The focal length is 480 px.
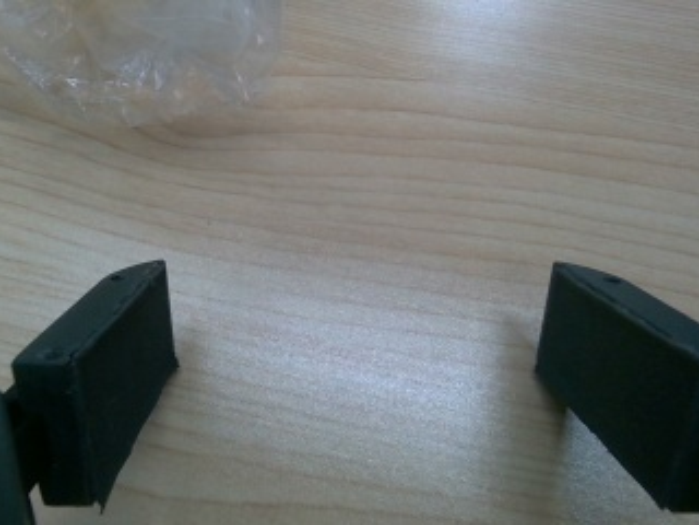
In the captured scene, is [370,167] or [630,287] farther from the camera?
[370,167]

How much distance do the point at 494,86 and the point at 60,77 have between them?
0.123m

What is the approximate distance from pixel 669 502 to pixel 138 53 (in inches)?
5.45

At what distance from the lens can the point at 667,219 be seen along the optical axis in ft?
0.416

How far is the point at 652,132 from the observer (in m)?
0.141

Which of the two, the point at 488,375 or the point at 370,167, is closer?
the point at 488,375

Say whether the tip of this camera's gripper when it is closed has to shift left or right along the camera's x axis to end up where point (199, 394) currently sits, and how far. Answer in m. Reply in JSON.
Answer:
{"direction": "left", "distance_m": 0.032}

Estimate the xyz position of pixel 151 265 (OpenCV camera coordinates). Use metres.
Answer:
(-0.036, 0.001, 0.084)

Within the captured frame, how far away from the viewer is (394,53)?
0.497ft

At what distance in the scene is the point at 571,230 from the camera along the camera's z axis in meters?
0.123

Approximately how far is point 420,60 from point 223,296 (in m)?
0.097

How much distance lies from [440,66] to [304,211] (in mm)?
68

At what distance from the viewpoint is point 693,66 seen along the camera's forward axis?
15.6 cm

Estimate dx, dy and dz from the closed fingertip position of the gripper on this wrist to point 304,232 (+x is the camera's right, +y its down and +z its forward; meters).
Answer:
(-0.011, -0.014, 0.005)

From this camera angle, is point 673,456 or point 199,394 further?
point 199,394

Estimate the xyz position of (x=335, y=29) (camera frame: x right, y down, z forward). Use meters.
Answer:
(-0.005, -0.077, 0.156)

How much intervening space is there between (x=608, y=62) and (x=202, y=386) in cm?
15.4

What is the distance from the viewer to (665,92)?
0.150m

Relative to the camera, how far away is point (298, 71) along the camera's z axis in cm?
14.5

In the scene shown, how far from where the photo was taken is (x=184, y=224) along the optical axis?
11.7 cm

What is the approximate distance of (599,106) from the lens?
0.145 m

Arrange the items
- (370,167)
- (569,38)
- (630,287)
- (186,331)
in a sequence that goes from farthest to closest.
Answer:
(569,38) → (370,167) → (186,331) → (630,287)

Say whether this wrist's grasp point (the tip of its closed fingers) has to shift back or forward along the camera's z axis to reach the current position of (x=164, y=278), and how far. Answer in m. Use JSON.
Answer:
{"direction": "back", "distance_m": 0.029}

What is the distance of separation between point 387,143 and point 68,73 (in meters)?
0.087

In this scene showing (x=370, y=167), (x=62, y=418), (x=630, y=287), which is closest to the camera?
(x=62, y=418)

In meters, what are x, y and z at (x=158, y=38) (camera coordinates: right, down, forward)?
(-0.049, -0.057, 0.117)

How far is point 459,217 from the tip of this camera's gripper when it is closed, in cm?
3.4
